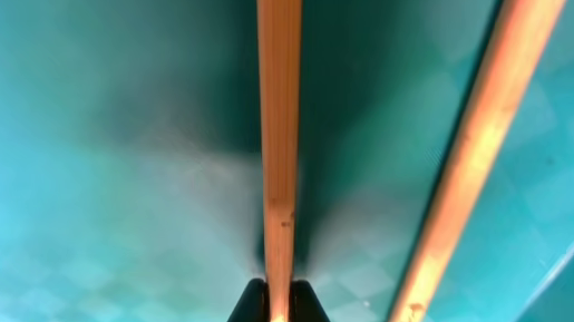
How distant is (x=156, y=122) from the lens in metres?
0.075

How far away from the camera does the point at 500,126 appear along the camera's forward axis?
71 millimetres

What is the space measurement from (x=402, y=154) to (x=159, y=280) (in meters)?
0.076

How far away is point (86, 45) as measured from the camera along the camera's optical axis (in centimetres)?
6.7

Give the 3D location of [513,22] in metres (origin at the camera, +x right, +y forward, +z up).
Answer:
(0.038, 0.061, 0.023)

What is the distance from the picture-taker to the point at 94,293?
4.25 inches

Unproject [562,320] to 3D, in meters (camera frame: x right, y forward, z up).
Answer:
(0.077, 0.102, -0.045)

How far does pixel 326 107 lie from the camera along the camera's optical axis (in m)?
0.073

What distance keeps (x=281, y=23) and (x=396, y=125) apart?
0.100ft

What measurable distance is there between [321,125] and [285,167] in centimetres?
1.2

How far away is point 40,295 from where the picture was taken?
0.359 feet

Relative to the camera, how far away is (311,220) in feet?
0.292

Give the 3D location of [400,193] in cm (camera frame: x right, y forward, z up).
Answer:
(2.6, 8.4, -0.7)

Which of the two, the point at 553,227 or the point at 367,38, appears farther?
the point at 553,227

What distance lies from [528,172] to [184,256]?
86 mm

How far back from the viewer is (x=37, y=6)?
0.207 ft

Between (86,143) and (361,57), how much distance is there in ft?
0.200

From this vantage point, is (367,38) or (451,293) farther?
(451,293)

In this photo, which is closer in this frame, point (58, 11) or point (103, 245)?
point (58, 11)

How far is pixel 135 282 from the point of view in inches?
4.11
